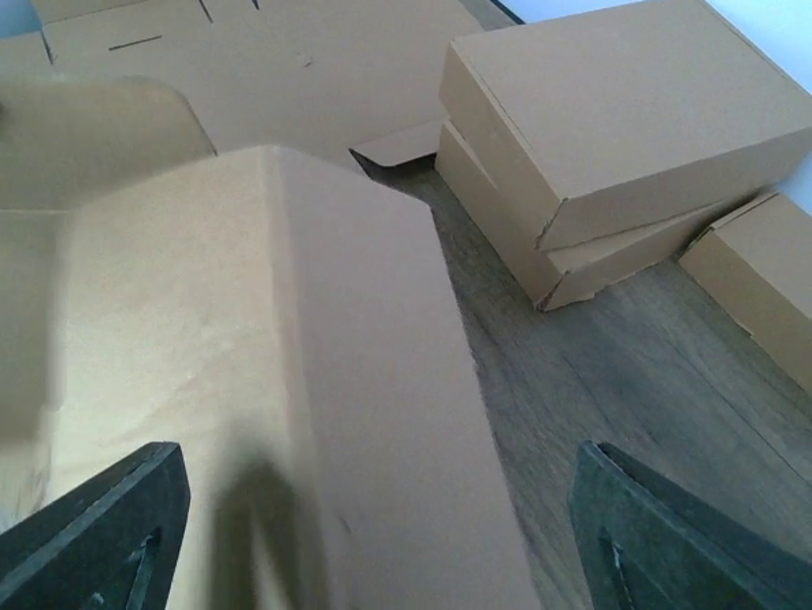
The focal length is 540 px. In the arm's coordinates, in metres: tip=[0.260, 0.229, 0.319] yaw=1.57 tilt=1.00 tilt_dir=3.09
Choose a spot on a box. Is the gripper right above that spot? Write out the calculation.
Box: at (615, 119)
Going straight down, the gripper lands at: (375, 485)
Offset right in the image ≈ 0.197 m
Offset up in the image ≈ 0.301 m
Image right, in the arm's axes = (cos(yaw), sin(yaw)) = (cos(1.57), sin(1.57)) = (0.001, 1.000)
Image up, in the arm's axes = (-sin(yaw), cos(yaw)) = (-1.000, 0.001)
Move = offset right × image right + offset up × image up = 0.197 × (0.001, 1.000) + 0.301 × (-1.000, 0.001) = (-0.301, 0.197) m
Goal = tip + move = (0.260, 0.229) + (-0.301, 0.197) = (-0.041, 0.426) m
Length of the move = √((-0.301)² + 0.197²) = 0.360 m
Lined up (within 0.02 m)? 0.360 ≥ 0.02, so no
